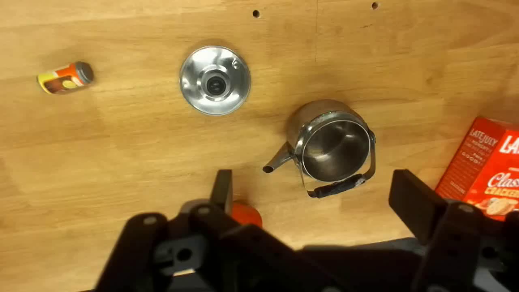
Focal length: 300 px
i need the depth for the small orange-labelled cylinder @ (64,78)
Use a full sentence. In this image, the depth of the small orange-labelled cylinder @ (64,78) is roughly 35.6 centimeters.
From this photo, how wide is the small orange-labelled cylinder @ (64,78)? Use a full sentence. To fit around the small orange-labelled cylinder @ (64,78), the fingers should spread 2.6 centimeters.
